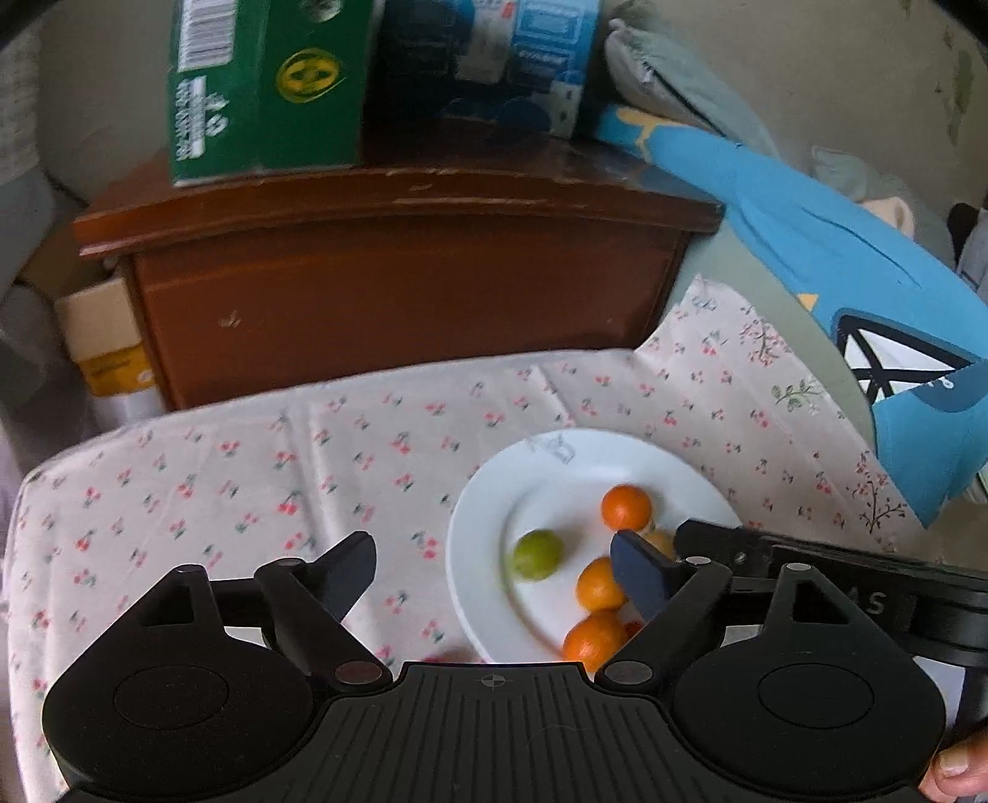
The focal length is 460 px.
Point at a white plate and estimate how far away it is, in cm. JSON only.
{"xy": [550, 480], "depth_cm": 30.2}
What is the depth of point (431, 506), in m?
0.281
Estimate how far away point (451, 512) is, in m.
0.280
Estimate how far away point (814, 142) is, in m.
0.707
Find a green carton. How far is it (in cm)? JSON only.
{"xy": [265, 79], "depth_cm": 16.7}
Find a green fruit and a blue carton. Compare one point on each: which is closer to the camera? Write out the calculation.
Green fruit: pixel (536, 556), depth ≈ 24.4 cm
Blue carton: pixel (509, 62), depth ≈ 38.0 cm
Compare the depths: 24.4 < 38.0
Closer: green fruit
